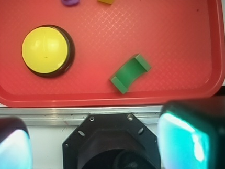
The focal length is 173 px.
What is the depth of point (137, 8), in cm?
29.8
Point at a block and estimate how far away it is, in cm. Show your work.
Location: (128, 73)
Opposite edges: (116, 86), (144, 59)
Size in pixels = sqrt((144 - 116)^2 + (86 - 59)^2) = 39 px
Physical size ≈ 6.0 cm
Distance from the camera = focal length * physical size / size in pixels = 173 * 6.0 / 39 = 26.6 cm
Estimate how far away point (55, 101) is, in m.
0.280
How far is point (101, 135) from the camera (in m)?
0.246
